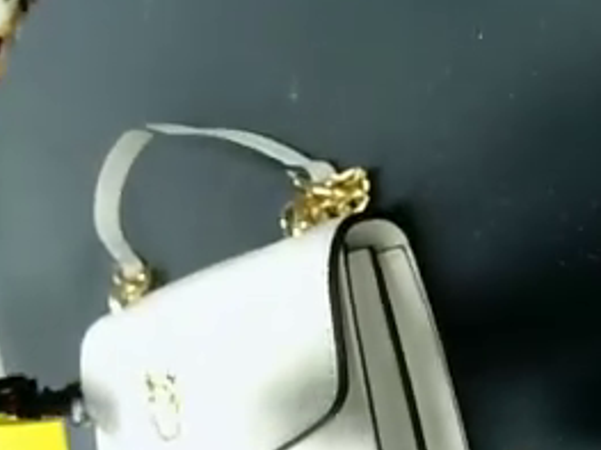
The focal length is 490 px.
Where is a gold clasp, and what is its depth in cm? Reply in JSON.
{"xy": [327, 199], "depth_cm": 17.7}
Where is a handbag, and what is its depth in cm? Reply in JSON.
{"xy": [277, 382], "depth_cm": 14.6}
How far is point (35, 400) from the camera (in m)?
0.276
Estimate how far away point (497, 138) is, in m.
0.146
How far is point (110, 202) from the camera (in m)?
0.296
